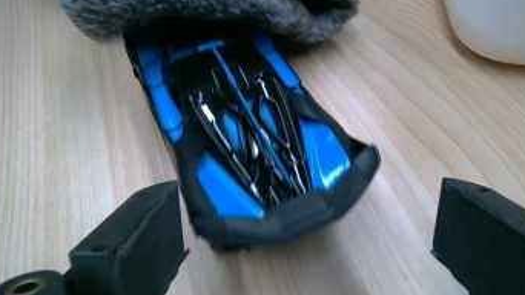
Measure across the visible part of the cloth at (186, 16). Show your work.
Physical size ≈ 13.4 cm
Endpoints: (69, 16), (352, 16)
Apparent size = 352 - 69 = 283 px
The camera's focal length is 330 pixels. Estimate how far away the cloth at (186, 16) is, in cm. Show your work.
Depth = focal length · physical size / apparent size = 330 · 13.4 / 283 = 15.6 cm
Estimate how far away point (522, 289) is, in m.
0.066
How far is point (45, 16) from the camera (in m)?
0.198
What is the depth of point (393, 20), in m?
0.211
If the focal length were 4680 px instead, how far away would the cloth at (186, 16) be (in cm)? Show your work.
Depth = focal length · physical size / apparent size = 4680 · 13.4 / 283 = 221.6 cm
